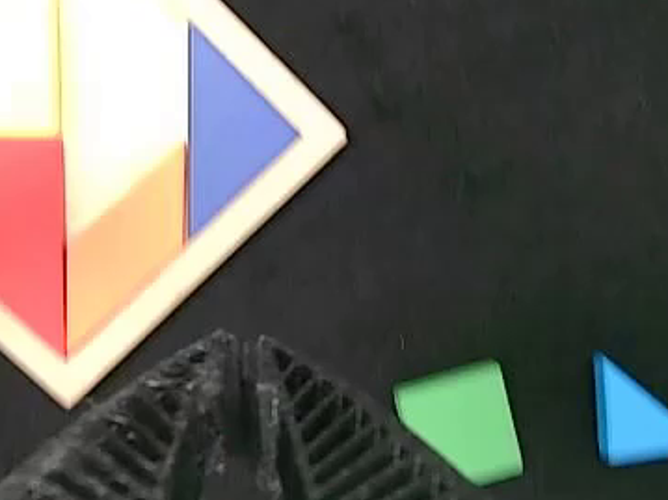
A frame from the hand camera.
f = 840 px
Q1. Distance of the green square at 462,421 from the lens?
[A] 27.9 cm
[B] 18.2 cm
[C] 11.9 cm
[D] 7.8 cm
A1. A

Q2. How far from the camera would you say point 410,344 is?
[A] 51.9 cm
[B] 28.2 cm
A2. B

Q3. What distance is point 23,86 from the camera at?
[A] 25.0 cm
[B] 46.7 cm
A3. A

